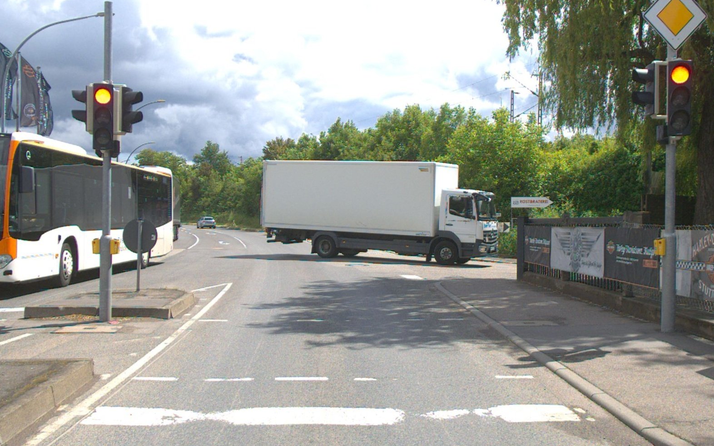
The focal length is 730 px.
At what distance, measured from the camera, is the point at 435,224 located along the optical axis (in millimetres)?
25927

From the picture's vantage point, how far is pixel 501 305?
39.1ft

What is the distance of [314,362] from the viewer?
7708mm

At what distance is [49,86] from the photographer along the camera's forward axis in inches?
1410

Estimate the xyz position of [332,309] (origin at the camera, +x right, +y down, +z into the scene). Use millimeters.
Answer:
(-388, 1336, 11841)

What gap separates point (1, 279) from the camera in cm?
1323

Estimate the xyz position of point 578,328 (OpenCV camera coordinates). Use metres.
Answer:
(2.88, 1.31, 9.48)

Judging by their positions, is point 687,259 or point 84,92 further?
point 84,92

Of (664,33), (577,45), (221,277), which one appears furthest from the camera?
(221,277)

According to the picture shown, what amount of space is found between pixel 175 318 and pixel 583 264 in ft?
23.3

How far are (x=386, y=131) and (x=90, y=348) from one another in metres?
43.8

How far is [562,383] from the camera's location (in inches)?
263

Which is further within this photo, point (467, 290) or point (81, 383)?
point (467, 290)

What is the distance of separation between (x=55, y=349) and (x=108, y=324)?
6.12 ft

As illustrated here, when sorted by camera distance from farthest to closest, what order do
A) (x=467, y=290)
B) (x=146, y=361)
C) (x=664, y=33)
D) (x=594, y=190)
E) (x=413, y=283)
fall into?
(x=594, y=190) > (x=413, y=283) > (x=467, y=290) > (x=664, y=33) > (x=146, y=361)

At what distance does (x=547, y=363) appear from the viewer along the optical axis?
25.1ft

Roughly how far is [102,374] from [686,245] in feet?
23.2

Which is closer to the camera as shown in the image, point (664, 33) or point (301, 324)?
point (664, 33)

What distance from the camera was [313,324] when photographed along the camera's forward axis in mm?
10288

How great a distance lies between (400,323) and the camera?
10472 mm

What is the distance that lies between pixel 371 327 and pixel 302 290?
5.11m

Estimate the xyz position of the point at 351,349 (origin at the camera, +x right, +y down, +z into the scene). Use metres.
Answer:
(-0.07, 1.40, 8.57)

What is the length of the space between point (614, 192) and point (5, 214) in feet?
94.7
